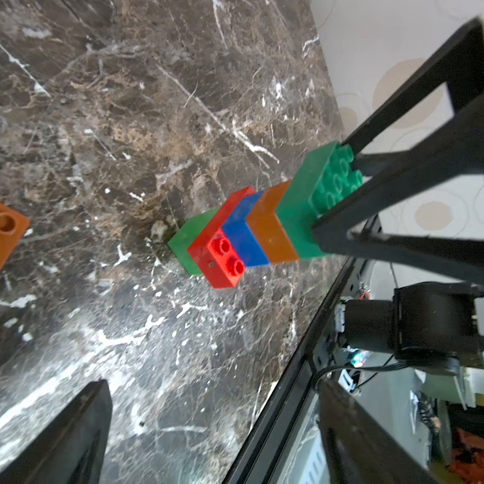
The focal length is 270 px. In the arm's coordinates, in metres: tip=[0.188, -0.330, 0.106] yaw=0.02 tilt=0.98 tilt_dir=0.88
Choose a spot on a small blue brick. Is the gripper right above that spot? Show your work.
Small blue brick: pixel (235, 227)
Going straight down, the gripper lands at: (99, 357)
Gap right in the picture ~ 0.043 m
Gap up in the picture ~ 0.069 m
Picture right, in the arm's axes = (cos(yaw), sin(yaw)) = (cos(0.02), sin(0.02)) = (1.000, 0.020)
Picture up, in the arm's axes = (-sin(yaw), cos(yaw)) = (-0.020, 1.000)
Move = gap right * picture right + gap up * picture up = 0.043 * (1.000, 0.020) + 0.069 * (-0.020, 1.000) = (0.042, 0.070) m
New position = tip + move = (0.188, -0.330) + (0.042, 0.070) = (0.230, -0.260) m
Distance to move = sqrt(0.042**2 + 0.070**2) = 0.082 m
Lined up (within 0.02 m)? 0.082 >= 0.02, so no
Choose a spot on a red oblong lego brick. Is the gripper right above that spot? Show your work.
Red oblong lego brick: pixel (211, 251)
Going straight down, the gripper lands at: (99, 357)
Gap right in the picture ~ 0.036 m
Gap up in the picture ~ 0.057 m
Picture right, in the arm's axes = (cos(yaw), sin(yaw)) = (cos(0.02), sin(0.02)) = (1.000, 0.020)
Picture up, in the arm's axes = (-sin(yaw), cos(yaw)) = (-0.020, 1.000)
Move = gap right * picture right + gap up * picture up = 0.036 * (1.000, 0.020) + 0.057 * (-0.020, 1.000) = (0.035, 0.058) m
New position = tip + move = (0.188, -0.330) + (0.035, 0.058) = (0.223, -0.272) m
Distance to move = sqrt(0.035**2 + 0.058**2) = 0.068 m
Lined up (within 0.02 m)? 0.068 >= 0.02, so no
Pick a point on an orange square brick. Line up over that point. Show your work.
Orange square brick: pixel (265, 224)
Going straight down, the gripper lands at: (99, 357)
Gap right in the picture ~ 0.044 m
Gap up in the picture ~ 0.067 m
Picture right, in the arm's axes = (cos(yaw), sin(yaw)) = (cos(0.02), sin(0.02)) = (1.000, 0.020)
Picture up, in the arm's axes = (-sin(yaw), cos(yaw)) = (-0.020, 1.000)
Move = gap right * picture right + gap up * picture up = 0.044 * (1.000, 0.020) + 0.067 * (-0.020, 1.000) = (0.043, 0.068) m
New position = tip + move = (0.188, -0.330) + (0.043, 0.068) = (0.231, -0.262) m
Distance to move = sqrt(0.043**2 + 0.068**2) = 0.080 m
Already lined up (within 0.02 m)? 0.080 >= 0.02, so no
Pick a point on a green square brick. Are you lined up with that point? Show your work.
Green square brick: pixel (195, 222)
Going straight down, the gripper lands at: (99, 357)
Gap right in the picture ~ 0.058 m
Gap up in the picture ~ 0.086 m
Picture right, in the arm's axes = (cos(yaw), sin(yaw)) = (cos(0.02), sin(0.02)) = (1.000, 0.020)
Picture up, in the arm's axes = (-sin(yaw), cos(yaw)) = (-0.020, 1.000)
Move = gap right * picture right + gap up * picture up = 0.058 * (1.000, 0.020) + 0.086 * (-0.020, 1.000) = (0.056, 0.087) m
New position = tip + move = (0.188, -0.330) + (0.056, 0.087) = (0.244, -0.243) m
Distance to move = sqrt(0.056**2 + 0.087**2) = 0.103 m
Lined up (within 0.02 m)? 0.103 >= 0.02, so no
